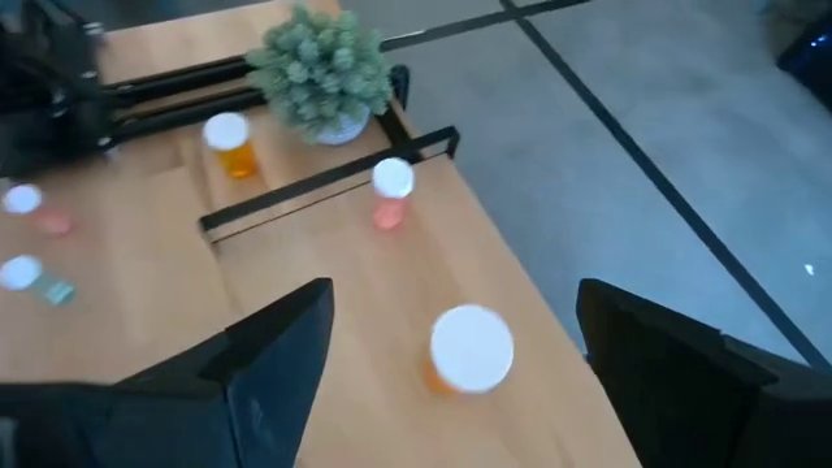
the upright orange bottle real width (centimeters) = 4.5
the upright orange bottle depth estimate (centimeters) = 22.5
